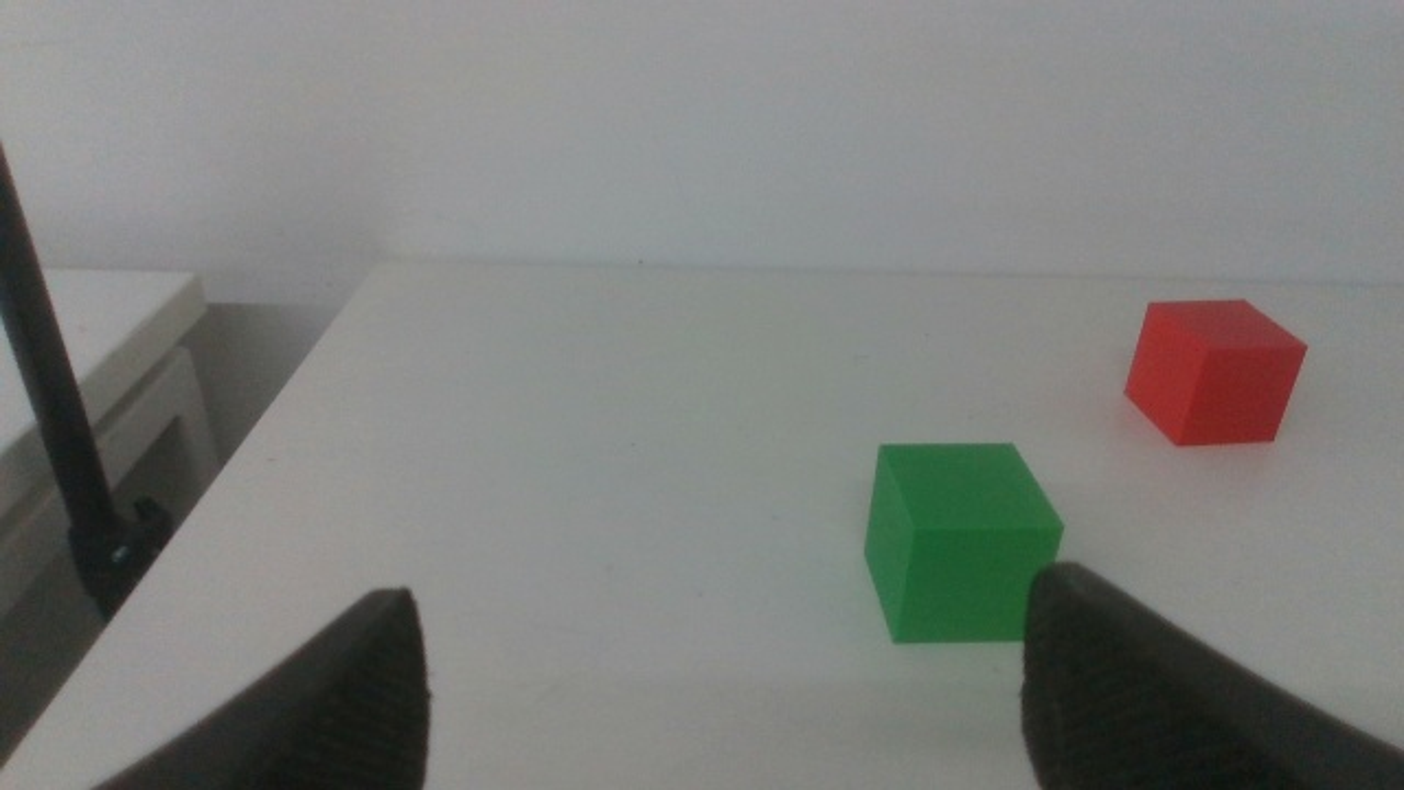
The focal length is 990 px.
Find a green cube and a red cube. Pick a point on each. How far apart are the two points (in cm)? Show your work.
Green cube: pixel (961, 538), depth ≈ 33.4 cm
Red cube: pixel (1214, 367), depth ≈ 46.0 cm
Gap in the image plane ≈ 16.0 cm
Depth gap = 46.0 − 33.4 = 12.6 cm
Straight-line distance = √(gap in the image plane² + depth gap²) = √(16.0² + 12.6²) = 20.4 cm
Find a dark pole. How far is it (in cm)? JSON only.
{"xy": [53, 396], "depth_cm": 41.7}
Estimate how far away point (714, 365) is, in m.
0.547
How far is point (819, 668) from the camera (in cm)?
35.0
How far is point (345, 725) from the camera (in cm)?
9.3
